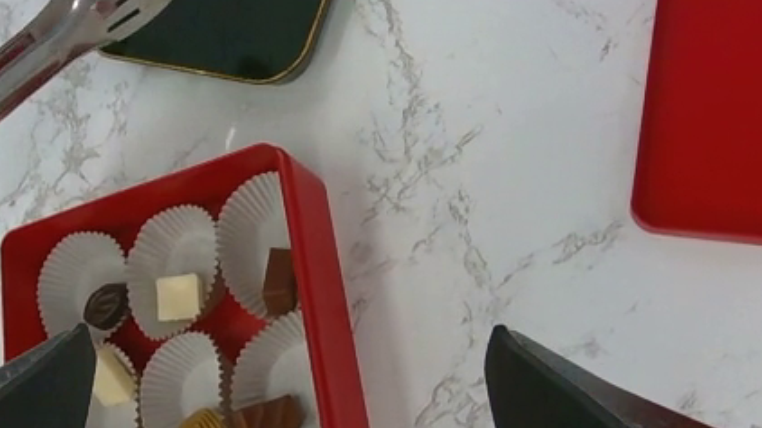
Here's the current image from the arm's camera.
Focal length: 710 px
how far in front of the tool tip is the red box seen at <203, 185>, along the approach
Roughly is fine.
22 centimeters

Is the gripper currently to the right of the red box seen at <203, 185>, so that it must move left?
yes

